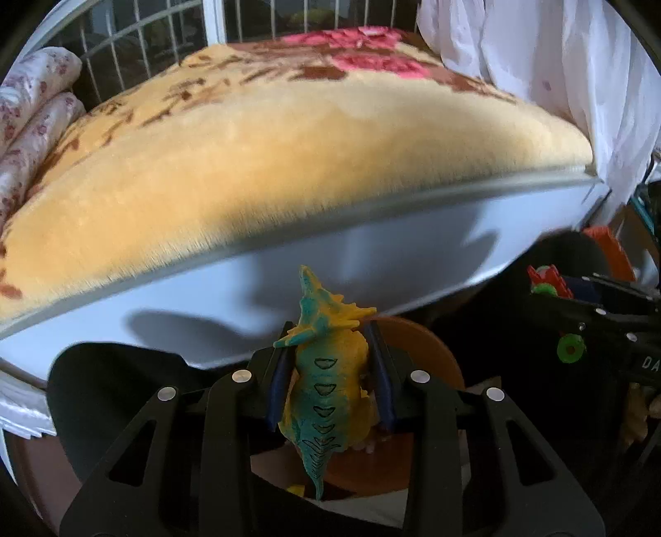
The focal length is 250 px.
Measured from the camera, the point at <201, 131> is 15.3 cm away.
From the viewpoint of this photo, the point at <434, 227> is 30.1 cm away.
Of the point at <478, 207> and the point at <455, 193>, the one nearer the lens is the point at <455, 193>.
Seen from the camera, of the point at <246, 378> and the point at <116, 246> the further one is the point at <116, 246>.
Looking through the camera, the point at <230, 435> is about 5.0 cm away.
